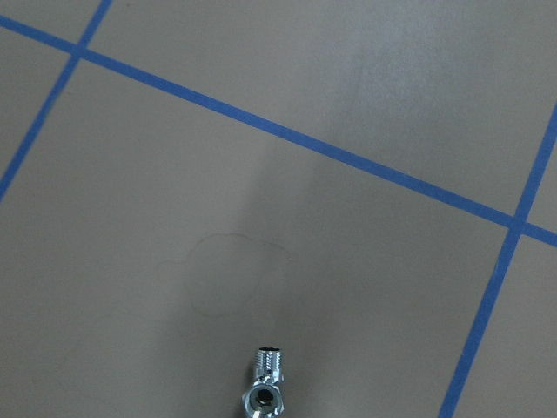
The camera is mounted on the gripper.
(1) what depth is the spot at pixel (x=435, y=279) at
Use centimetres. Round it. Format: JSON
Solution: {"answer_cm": 31}
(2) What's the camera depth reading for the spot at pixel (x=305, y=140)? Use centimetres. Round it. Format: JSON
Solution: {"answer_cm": 34}
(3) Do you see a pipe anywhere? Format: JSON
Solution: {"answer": true}
